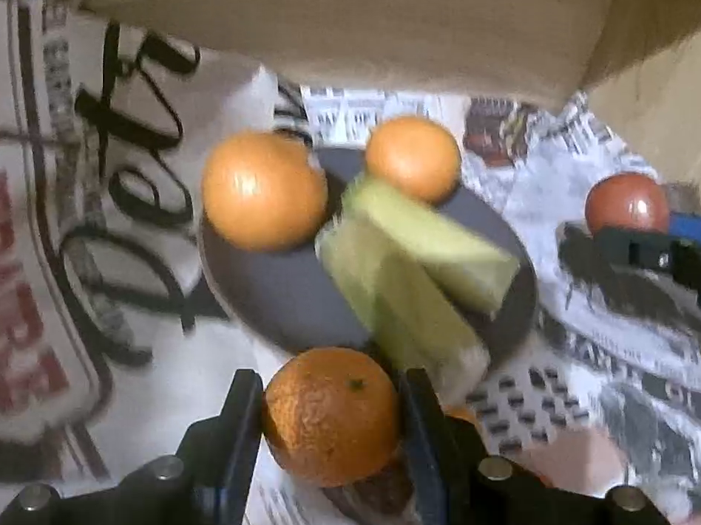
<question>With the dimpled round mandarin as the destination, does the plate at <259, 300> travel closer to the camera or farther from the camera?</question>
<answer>closer</answer>
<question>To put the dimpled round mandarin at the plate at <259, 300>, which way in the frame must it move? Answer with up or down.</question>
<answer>up</answer>
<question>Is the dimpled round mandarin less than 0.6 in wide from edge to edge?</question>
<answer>no</answer>
